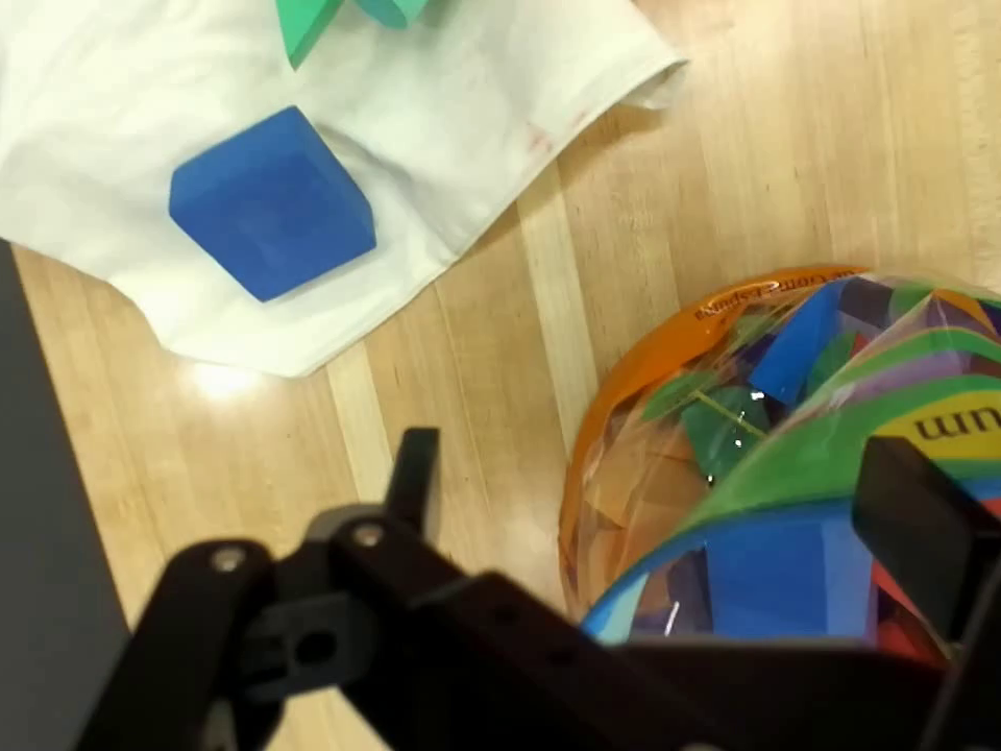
gripper aperture needed for the blue block in mm? Answer in JSON.
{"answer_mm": 83}
Depth reading at the blue block in mm? Answer in JSON.
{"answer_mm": 382}
